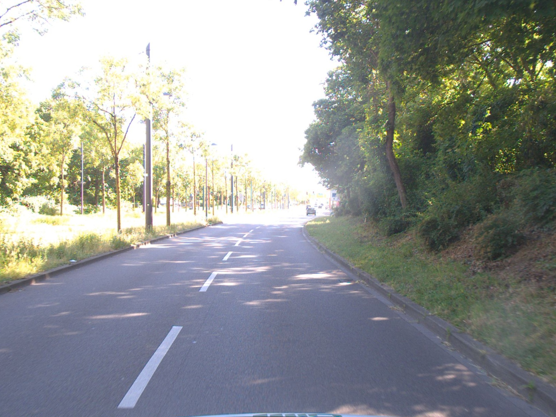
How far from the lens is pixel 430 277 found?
34.1 ft

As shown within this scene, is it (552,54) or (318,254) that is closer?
(552,54)

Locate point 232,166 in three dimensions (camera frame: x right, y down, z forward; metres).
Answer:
(-4.98, -4.46, 61.97)

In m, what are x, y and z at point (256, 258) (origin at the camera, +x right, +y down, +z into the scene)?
(-0.66, 1.43, 17.06)

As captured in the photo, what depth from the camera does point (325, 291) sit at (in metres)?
10.5

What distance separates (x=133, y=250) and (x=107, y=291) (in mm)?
8742

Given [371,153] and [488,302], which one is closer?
[488,302]

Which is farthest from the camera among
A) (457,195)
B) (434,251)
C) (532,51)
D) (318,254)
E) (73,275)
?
(318,254)

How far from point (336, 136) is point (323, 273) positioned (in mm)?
24883

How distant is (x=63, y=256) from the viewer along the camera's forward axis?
1412 cm

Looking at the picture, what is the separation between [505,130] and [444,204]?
6.59 metres

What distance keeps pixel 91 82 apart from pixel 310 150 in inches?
898

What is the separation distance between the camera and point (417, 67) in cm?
1238

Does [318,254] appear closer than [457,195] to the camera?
No

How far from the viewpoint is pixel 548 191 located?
1020 centimetres

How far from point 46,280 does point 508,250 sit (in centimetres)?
875

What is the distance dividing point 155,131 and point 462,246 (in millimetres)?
21009

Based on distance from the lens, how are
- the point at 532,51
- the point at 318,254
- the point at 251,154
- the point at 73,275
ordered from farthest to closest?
the point at 251,154, the point at 318,254, the point at 73,275, the point at 532,51

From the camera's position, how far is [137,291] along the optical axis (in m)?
10.2

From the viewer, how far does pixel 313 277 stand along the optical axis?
12.7 m

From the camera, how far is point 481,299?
7.92 m

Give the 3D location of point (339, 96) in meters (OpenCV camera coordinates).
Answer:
(4.53, -7.89, 41.43)

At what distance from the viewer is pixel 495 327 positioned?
6.33 metres
